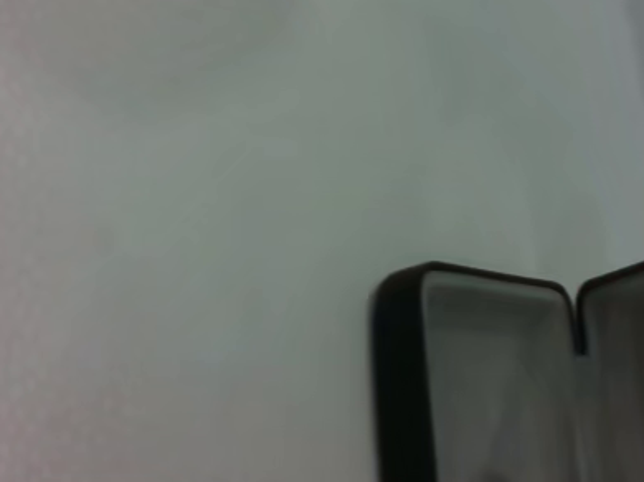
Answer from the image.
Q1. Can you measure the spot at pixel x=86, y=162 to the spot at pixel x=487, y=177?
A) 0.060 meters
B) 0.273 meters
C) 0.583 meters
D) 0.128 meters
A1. D

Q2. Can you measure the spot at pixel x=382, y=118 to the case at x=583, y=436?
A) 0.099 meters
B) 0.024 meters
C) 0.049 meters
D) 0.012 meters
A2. A

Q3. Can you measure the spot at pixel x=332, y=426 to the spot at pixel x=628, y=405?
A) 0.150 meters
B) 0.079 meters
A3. B

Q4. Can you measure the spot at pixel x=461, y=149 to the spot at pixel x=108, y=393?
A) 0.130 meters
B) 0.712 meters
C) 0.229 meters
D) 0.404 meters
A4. A

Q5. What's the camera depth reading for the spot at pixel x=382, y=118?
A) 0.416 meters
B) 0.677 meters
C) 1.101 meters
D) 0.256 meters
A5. D

